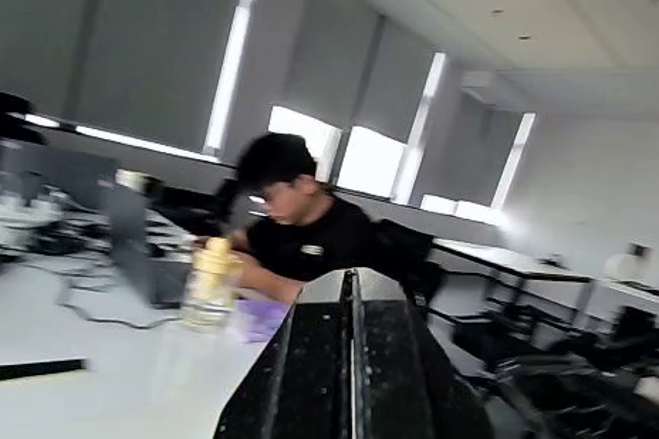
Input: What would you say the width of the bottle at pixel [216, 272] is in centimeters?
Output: Approx. 9.0 cm.
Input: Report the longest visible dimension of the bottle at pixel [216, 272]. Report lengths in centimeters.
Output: Approx. 18.5 cm.
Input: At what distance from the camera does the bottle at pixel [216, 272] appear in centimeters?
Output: Approx. 84.3 cm.
